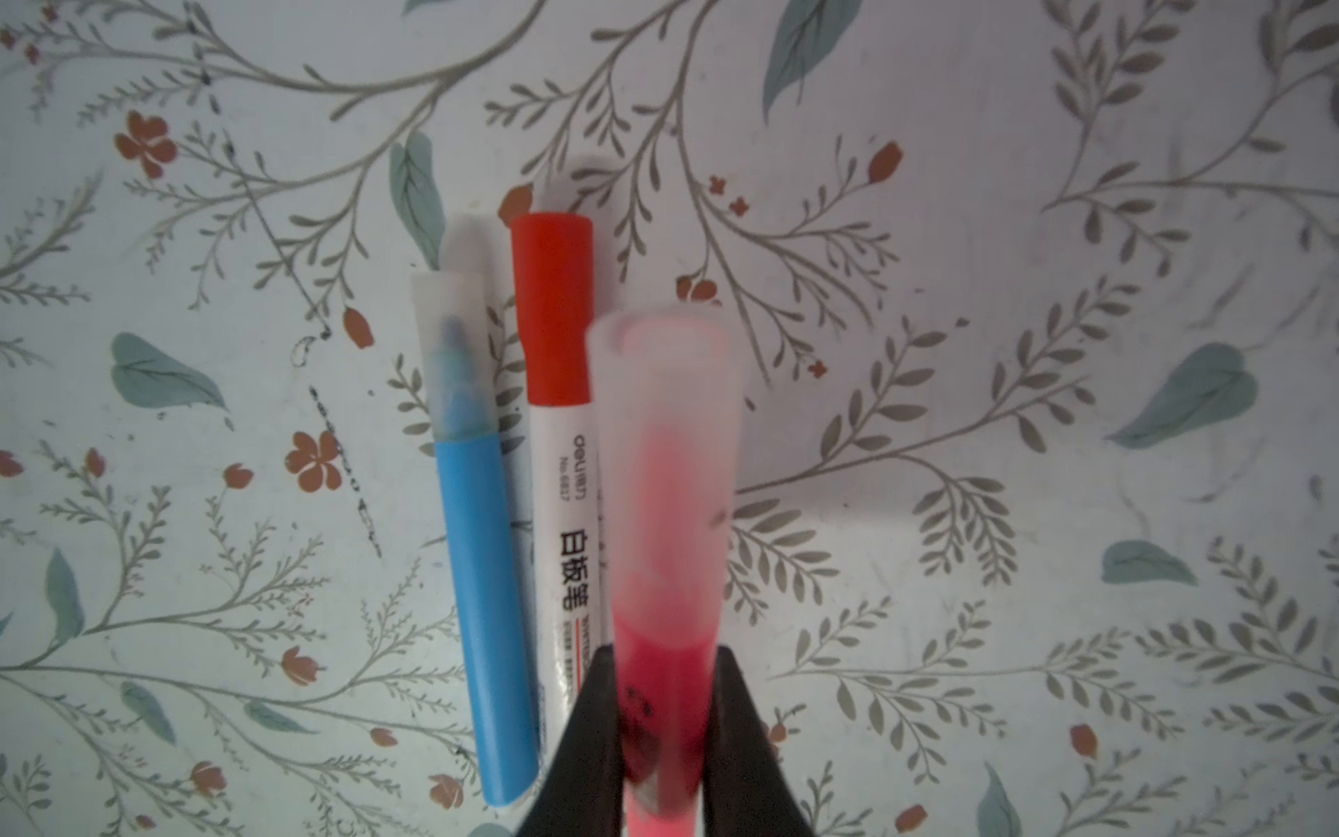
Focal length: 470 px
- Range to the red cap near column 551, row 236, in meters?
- 0.097 m.
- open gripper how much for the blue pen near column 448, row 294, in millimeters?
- 15 mm.
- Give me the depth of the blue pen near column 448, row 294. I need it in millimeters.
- 113 mm.
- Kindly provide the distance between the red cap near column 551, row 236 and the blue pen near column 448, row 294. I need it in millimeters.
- 34 mm.
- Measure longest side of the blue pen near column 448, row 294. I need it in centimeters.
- 12.9 cm.
